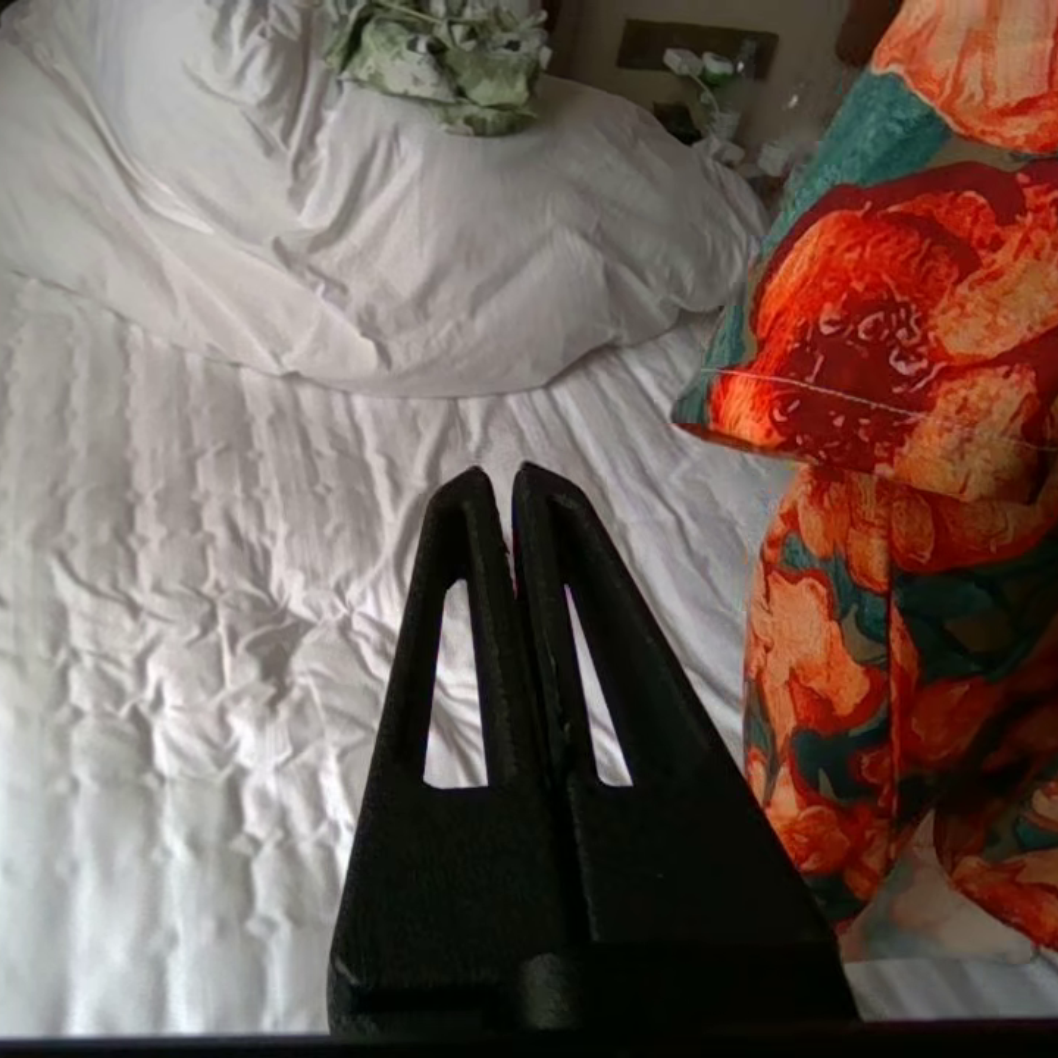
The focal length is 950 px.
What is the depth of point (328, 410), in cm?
109.0
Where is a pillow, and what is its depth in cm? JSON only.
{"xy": [376, 254], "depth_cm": 105.0}
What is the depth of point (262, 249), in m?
1.04
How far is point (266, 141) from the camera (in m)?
1.01
